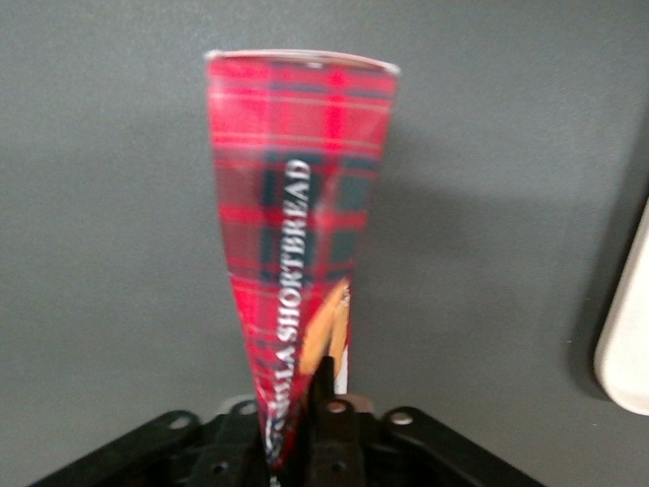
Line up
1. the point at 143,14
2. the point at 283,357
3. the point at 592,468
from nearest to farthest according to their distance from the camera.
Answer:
the point at 283,357, the point at 143,14, the point at 592,468

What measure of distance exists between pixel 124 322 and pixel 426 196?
0.173 m

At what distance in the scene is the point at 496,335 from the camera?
0.218 metres

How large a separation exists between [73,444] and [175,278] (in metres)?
0.126

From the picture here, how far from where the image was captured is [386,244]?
0.665ft

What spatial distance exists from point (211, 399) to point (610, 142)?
0.250 metres

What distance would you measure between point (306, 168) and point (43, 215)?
174mm

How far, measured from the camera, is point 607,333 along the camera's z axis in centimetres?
21.5

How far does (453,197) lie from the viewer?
197mm

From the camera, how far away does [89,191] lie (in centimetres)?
19.1

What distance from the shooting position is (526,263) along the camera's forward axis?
207mm

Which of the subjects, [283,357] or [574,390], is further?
[574,390]

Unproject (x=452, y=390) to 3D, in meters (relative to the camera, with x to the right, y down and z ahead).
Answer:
(0.073, 0.082, 0.227)

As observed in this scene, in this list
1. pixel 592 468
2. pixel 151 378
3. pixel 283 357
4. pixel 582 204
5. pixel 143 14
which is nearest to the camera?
pixel 283 357

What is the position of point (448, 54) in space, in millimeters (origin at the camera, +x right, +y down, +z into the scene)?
(55, -89, 179)

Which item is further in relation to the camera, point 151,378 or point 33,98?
point 151,378

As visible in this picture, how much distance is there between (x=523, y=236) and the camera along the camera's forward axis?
20.3 centimetres

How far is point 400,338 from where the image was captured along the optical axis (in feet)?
0.714

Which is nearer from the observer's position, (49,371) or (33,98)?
(33,98)

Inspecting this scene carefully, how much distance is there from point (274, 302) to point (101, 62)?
0.156 meters

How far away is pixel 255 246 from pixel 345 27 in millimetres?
132

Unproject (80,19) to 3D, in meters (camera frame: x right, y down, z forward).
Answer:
(-0.108, -0.100, 0.171)

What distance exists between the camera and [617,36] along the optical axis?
0.178 metres
